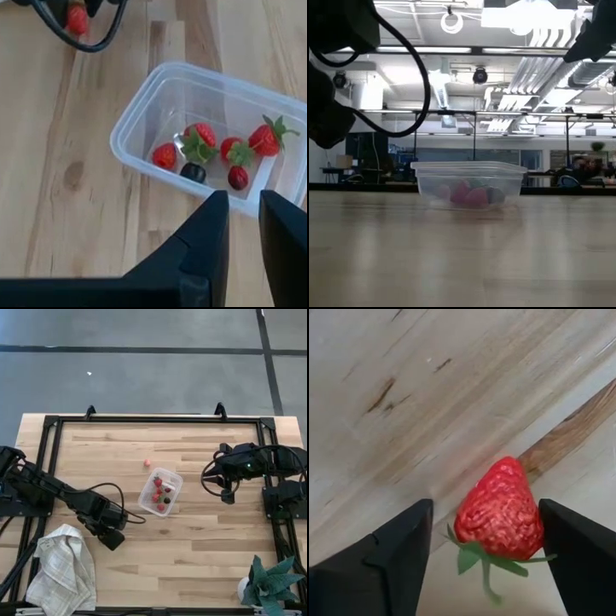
I'm trying to figure out if point (219, 276) or the container at (214, 138) is closer to the camera. Which?
Answer:
Point (219, 276).
Depth of point (197, 192) from the viewer? Measure in centimeters.
Answer:
About 30.8 cm.
How far is it from point (197, 192) over to the container at (214, 138)? Measure in centimeters.
Answer:
About 6.7 cm.
